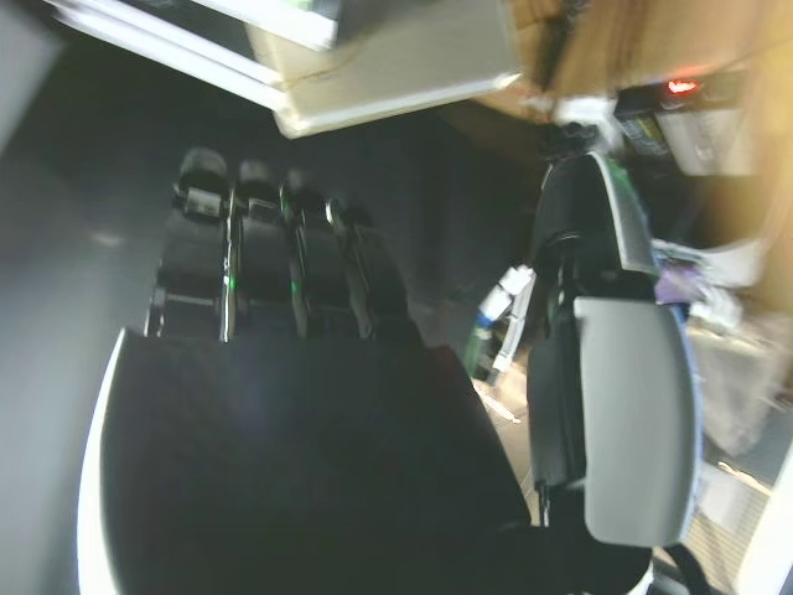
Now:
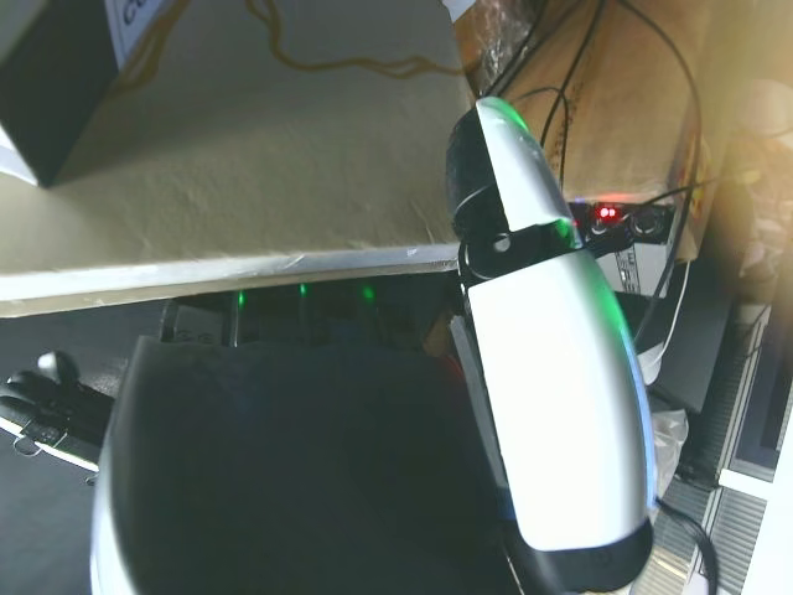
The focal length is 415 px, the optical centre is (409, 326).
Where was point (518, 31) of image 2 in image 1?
out of view
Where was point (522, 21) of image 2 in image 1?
out of view
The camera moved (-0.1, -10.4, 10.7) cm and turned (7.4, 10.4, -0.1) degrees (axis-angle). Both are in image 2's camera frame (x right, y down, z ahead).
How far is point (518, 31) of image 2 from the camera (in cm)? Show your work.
Same point in image 1: out of view, so can't triangulate
Depth by eye ≈ 75.6 cm
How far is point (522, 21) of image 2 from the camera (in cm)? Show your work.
Same point in image 1: out of view, so can't triangulate
Depth by eye ≈ 75.5 cm
